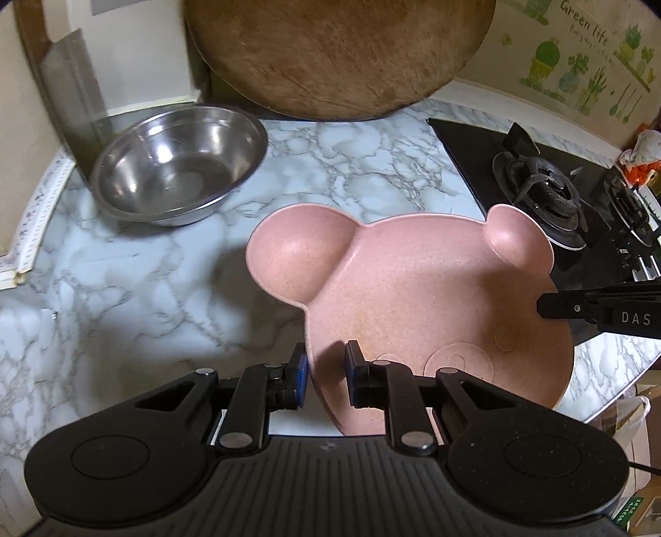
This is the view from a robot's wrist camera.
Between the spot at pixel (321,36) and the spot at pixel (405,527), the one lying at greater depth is the spot at pixel (321,36).
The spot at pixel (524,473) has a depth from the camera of 43mm.
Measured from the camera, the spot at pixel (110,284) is 238mm away.
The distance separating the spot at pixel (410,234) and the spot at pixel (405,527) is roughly 171mm.
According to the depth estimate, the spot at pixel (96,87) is 242mm from the camera.
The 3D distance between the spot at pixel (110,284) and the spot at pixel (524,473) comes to 313mm.
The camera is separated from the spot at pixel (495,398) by 76mm.
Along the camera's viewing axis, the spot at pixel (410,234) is 188mm out.
